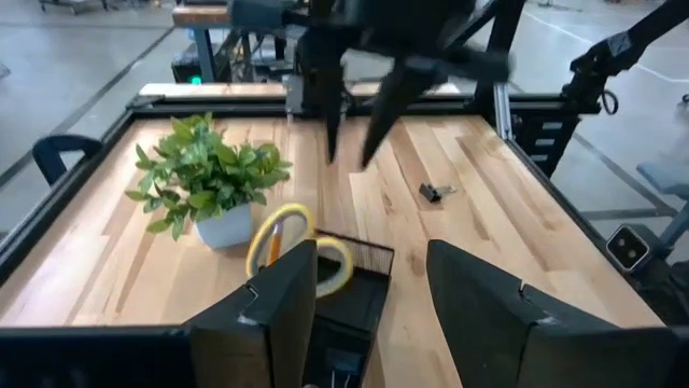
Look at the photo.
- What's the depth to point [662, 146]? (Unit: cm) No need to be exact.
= 251
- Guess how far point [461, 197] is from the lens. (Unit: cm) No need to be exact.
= 54
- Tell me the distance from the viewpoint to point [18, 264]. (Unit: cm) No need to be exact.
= 40
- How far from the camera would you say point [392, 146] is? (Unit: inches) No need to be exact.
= 26
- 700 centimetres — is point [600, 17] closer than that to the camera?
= yep
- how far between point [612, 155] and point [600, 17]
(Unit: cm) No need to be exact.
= 344
